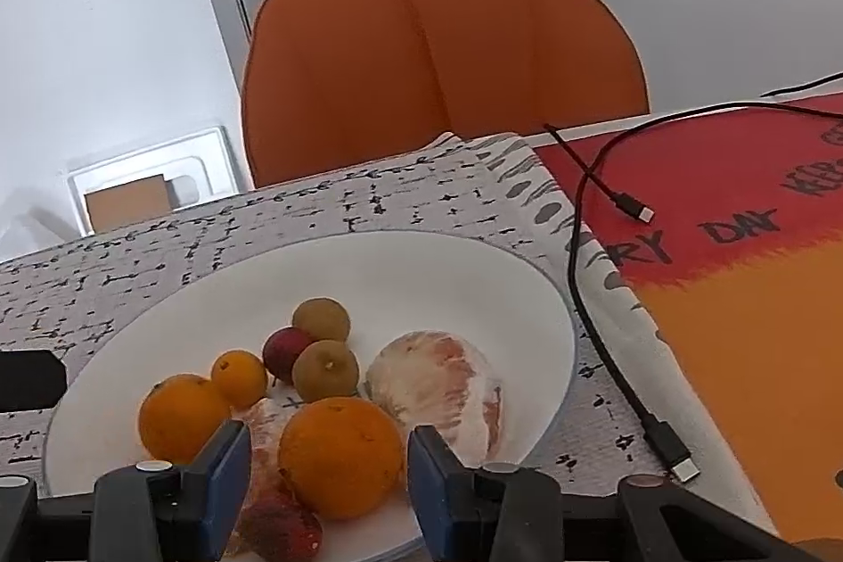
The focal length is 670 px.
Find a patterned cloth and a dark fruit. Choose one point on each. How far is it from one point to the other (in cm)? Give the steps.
Patterned cloth: at (66, 299), depth: about 41.4 cm
Dark fruit: at (329, 372), depth: about 23.9 cm
Offset in the image plane: about 17.2 cm
Depth offset = 41.4 - 23.9 = 17.5 cm
Total distance = sqrt(offset in the image plane^2 + depth offset^2) = sqrt(17.2^2 + 17.5^2) = 24.5 cm
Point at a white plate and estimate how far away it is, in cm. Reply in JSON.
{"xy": [397, 283], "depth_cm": 28.6}
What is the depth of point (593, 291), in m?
0.264
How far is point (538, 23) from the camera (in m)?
0.691
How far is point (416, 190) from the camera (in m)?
0.412
